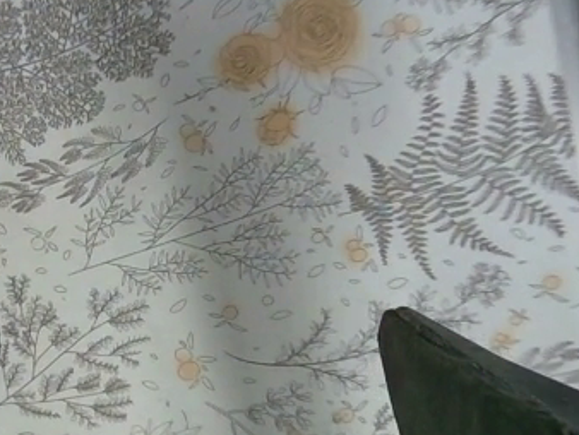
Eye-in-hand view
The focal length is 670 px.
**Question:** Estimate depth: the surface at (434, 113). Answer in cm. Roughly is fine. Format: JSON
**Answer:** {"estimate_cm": 37}

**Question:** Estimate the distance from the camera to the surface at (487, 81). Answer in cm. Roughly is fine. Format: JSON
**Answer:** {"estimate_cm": 37}

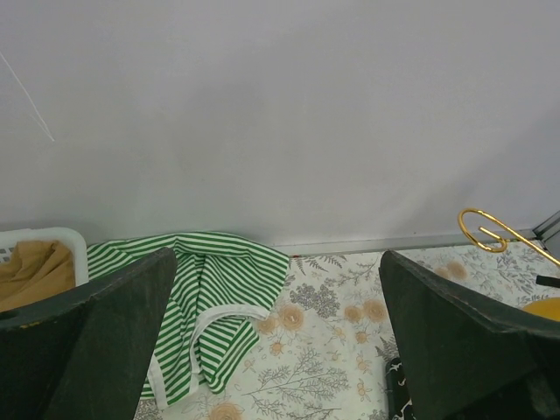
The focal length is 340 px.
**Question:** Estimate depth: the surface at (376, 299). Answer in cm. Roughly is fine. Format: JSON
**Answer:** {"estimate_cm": 59}

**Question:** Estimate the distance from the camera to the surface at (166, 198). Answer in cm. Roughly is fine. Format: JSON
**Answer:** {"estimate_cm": 47}

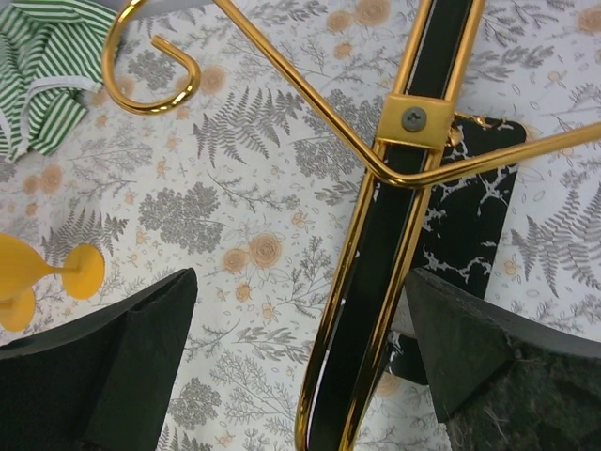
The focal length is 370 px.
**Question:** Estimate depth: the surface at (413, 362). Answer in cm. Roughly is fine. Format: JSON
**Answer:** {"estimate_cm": 35}

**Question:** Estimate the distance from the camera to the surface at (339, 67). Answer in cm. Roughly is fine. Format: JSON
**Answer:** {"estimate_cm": 43}

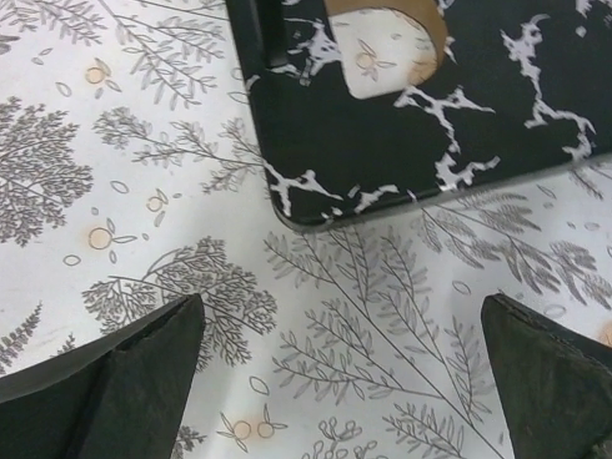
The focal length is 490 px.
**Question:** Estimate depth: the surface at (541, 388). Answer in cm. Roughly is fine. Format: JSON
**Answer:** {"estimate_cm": 10}

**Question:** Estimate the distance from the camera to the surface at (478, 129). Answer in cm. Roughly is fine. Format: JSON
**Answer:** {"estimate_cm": 19}

